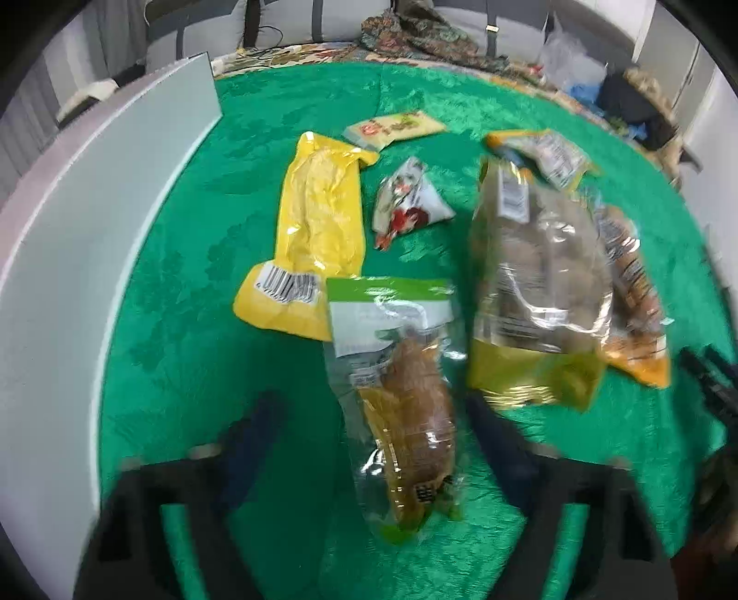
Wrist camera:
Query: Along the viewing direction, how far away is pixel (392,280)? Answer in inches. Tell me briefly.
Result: Roughly 5.6 in.
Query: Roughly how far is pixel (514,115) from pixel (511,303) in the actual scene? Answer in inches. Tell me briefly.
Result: Estimated: 14.3 in.
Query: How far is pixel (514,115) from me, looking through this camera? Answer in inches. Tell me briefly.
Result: 11.3 in from the camera.
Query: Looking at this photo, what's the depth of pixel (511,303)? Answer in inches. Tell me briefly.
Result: Pixel (511,303) sits about 4.0 in away.
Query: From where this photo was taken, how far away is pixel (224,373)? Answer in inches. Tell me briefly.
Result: I'd estimate 5.1 in.
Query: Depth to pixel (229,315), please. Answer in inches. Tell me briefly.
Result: It's about 5.7 in away.
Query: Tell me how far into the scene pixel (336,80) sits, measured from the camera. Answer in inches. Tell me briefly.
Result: Roughly 11.8 in.
